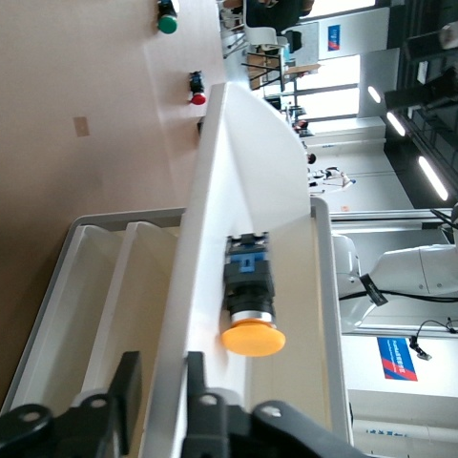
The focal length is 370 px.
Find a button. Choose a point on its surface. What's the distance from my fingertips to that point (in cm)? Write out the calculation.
Where the fingertips would meet: pixel (163, 372), depth ≈ 16.4 cm
Button: pixel (251, 305), depth ≈ 23.6 cm
Forward = object depth - fingertip depth = 23.6 - 16.4 = 7.2 cm
Right of the fingertips ≈ 5.1 cm
Down from the fingertips ≈ -1.6 cm
Straight-line distance = √(forward² + right² + down²) = √(7.2² + 5.1² + (-1.6)²) = 9.0 cm
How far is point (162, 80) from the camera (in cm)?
74.8
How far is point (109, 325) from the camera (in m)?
0.34
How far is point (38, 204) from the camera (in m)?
0.39
